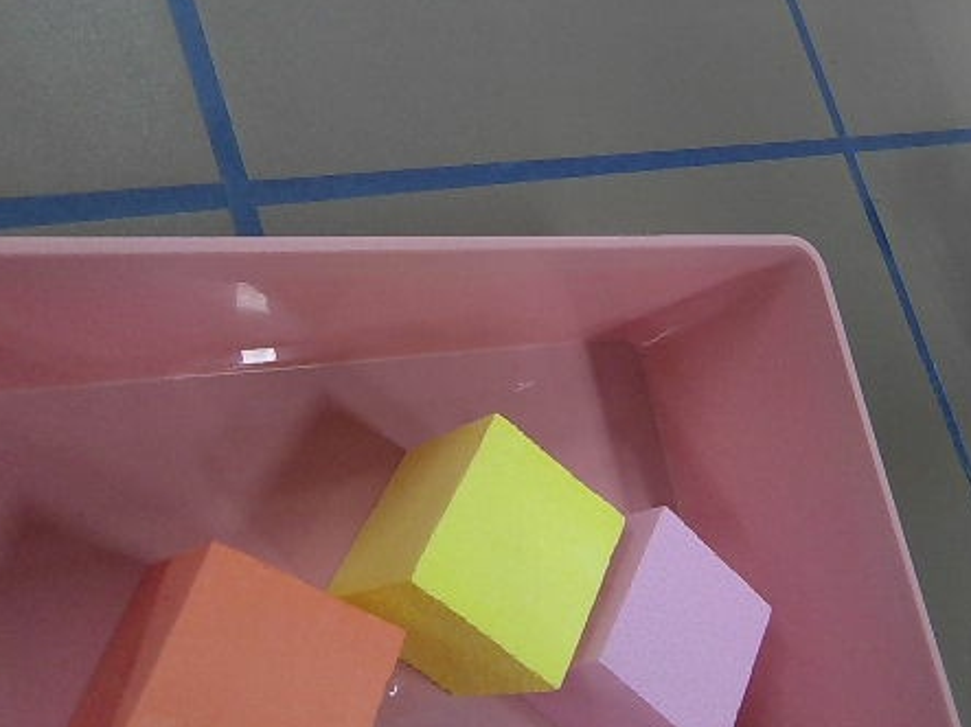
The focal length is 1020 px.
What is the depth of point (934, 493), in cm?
57.0
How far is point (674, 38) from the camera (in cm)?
55.0
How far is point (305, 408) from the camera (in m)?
0.35
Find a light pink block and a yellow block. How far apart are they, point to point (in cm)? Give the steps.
Light pink block: at (660, 671), depth ≈ 33.2 cm
Yellow block: at (485, 546), depth ≈ 31.0 cm
Offset in the image plane ≈ 7.2 cm
Depth offset = 33.2 − 31.0 = 2.2 cm
Total distance = √(offset in the image plane² + depth offset²) = √(7.2² + 2.2²) = 7.5 cm
